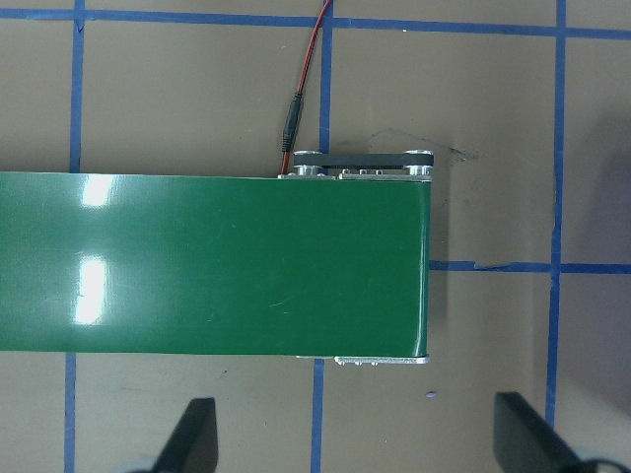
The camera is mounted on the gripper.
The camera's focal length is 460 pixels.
[request] distance from camera to the spot at pixel (147, 410)?
[reply] The spot at pixel (147, 410) sits 44.8cm from the camera.
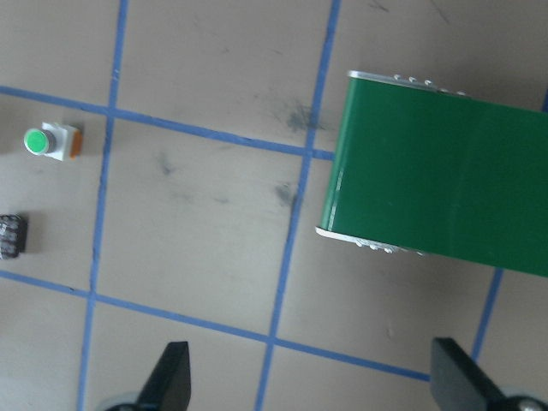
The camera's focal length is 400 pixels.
[request] distance from camera to the spot at pixel (378, 83)?
[reply] The spot at pixel (378, 83) sits 37.6cm from the camera.
